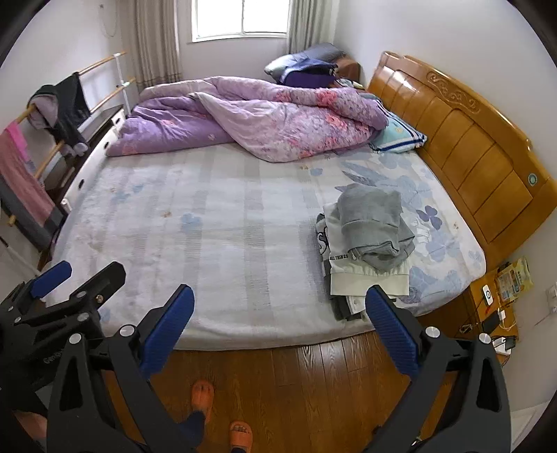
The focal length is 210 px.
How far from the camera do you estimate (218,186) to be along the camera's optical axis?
0.838 metres

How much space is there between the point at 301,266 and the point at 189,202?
0.489 meters

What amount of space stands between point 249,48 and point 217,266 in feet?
10.117

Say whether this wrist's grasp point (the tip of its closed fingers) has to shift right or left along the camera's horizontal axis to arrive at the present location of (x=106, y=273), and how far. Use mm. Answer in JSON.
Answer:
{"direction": "left", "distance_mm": 113}

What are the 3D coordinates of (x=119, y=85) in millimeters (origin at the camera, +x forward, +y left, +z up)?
(1628, 1919, 1716)

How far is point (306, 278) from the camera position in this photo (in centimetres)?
63.0

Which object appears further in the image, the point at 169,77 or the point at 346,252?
the point at 169,77

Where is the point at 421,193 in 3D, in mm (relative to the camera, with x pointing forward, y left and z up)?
(900, -718, 171)

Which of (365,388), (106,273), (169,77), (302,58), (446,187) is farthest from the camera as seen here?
(169,77)

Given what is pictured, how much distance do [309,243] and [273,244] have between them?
11.8 centimetres

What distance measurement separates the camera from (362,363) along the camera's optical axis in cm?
87.0

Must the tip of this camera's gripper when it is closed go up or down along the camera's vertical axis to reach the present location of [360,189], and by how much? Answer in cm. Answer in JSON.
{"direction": "up", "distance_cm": 14.1}

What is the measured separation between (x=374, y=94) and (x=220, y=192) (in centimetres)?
157.3

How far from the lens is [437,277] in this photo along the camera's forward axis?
642 millimetres

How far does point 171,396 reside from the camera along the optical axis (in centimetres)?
68.5

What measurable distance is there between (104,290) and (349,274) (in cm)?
55.1

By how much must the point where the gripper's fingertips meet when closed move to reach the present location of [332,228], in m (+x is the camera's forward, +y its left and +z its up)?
(0.477, -0.154, 0.032)

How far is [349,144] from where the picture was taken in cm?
98.9

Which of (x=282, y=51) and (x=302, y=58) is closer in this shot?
(x=302, y=58)

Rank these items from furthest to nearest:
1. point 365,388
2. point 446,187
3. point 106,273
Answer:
point 446,187 > point 365,388 > point 106,273

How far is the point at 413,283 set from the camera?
62.9cm

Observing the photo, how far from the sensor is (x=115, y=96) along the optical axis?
1.708m

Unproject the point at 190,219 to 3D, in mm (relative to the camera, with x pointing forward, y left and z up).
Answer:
(735, 319, 29)

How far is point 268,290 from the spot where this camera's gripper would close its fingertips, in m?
0.497

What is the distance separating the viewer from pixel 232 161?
3.093 feet

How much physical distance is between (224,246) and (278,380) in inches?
26.90

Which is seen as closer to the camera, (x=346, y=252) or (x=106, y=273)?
(x=106, y=273)
